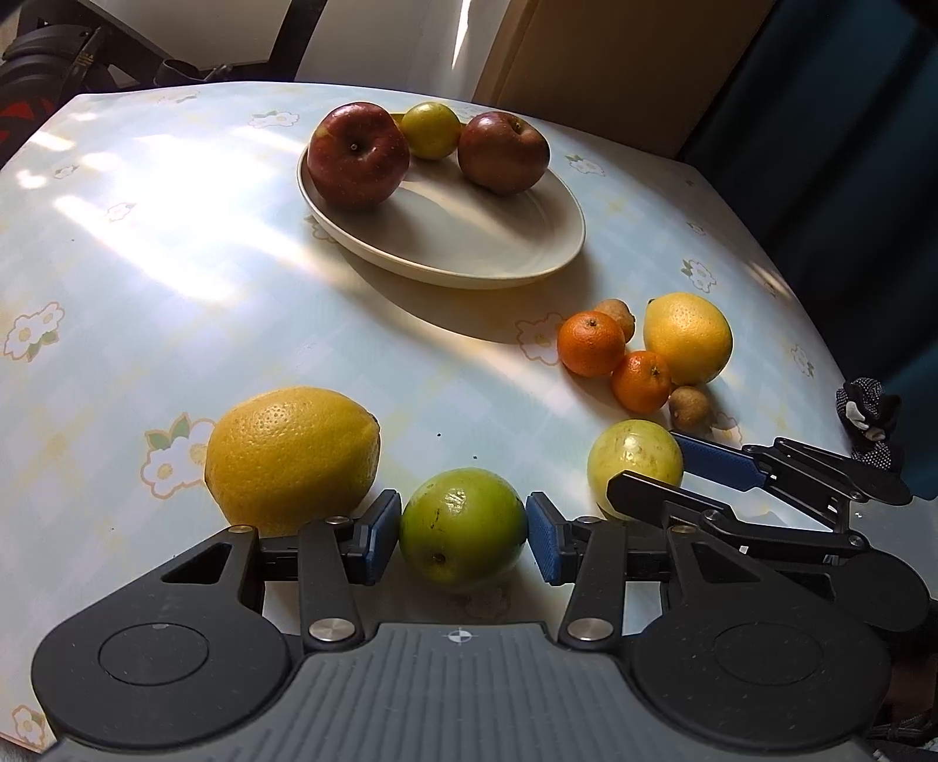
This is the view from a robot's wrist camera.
Would you need to add to the yellow-green round fruit at pixel (636, 445)'s x-coordinate to reach the centre's x? no
Is the horizontal gap from the yellow-green round fruit at pixel (636, 445) to the right edge bigger than half the image width? no
